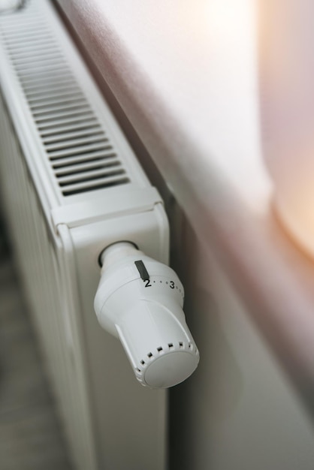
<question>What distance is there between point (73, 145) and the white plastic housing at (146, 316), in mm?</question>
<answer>~175 mm</answer>
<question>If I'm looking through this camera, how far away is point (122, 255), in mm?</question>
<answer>~509 mm</answer>
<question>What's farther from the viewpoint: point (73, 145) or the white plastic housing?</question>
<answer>point (73, 145)</answer>
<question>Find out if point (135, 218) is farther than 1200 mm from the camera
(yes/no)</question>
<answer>no</answer>
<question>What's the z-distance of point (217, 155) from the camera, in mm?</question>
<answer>~416 mm</answer>
